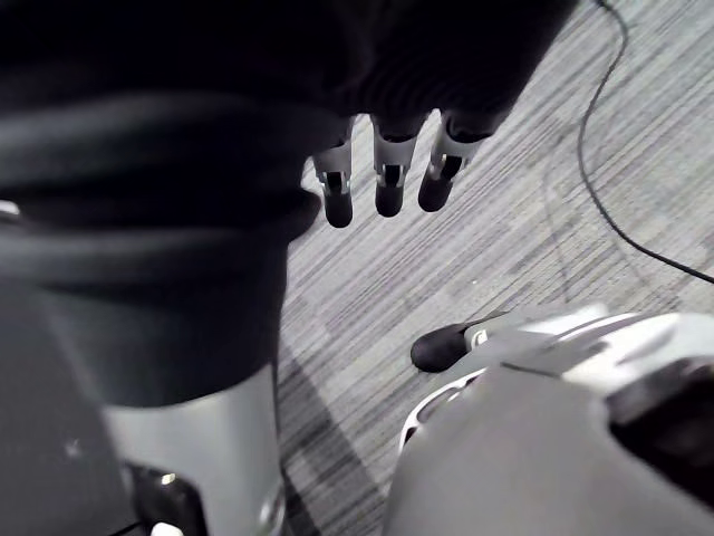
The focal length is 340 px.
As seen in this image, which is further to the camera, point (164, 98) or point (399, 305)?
point (399, 305)

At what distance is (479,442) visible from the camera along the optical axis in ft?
0.442

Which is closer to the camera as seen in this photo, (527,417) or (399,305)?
(527,417)

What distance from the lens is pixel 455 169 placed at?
14.8 cm

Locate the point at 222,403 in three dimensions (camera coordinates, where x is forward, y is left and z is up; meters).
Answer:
(0.069, 0.025, -0.025)

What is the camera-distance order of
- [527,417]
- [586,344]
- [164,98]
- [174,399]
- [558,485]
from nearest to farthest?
[164,98] → [174,399] → [558,485] → [527,417] → [586,344]

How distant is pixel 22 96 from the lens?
3.7 centimetres

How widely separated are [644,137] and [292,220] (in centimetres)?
70.1

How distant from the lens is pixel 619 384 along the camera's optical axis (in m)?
0.122

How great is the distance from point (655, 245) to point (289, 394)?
2.212 feet

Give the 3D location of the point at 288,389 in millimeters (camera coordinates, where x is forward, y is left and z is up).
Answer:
(693, 118, -221)

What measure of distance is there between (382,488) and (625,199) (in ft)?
2.062

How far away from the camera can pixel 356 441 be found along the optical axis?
24.94 inches

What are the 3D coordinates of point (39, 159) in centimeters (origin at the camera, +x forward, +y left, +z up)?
(4.1, 3.8, 1.5)

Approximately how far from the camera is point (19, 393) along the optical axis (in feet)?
0.929

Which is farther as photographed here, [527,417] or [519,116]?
[519,116]

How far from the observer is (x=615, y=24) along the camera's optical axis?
0.564 m

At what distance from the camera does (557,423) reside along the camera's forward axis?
0.393 ft

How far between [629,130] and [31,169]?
732 millimetres

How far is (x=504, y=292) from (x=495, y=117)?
533 millimetres

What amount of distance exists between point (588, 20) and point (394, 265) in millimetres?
541

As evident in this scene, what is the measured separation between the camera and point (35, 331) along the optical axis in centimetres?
33.1

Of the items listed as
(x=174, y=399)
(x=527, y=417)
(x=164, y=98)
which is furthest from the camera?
(x=527, y=417)
